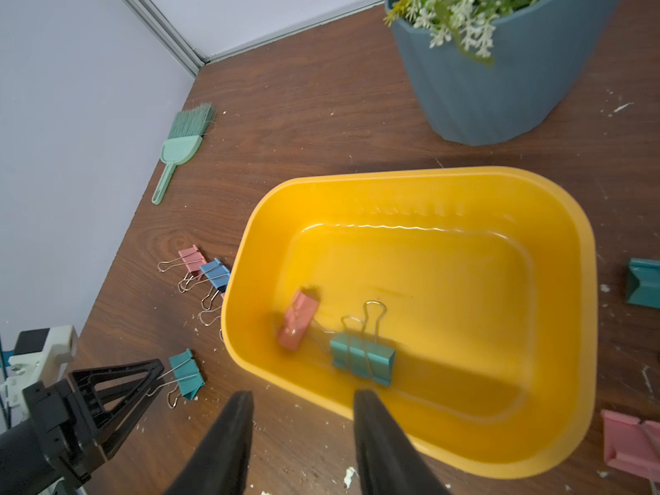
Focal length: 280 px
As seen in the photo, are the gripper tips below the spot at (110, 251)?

yes

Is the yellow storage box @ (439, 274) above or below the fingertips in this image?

above

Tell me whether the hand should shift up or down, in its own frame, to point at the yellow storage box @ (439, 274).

down

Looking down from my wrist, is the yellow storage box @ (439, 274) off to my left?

no

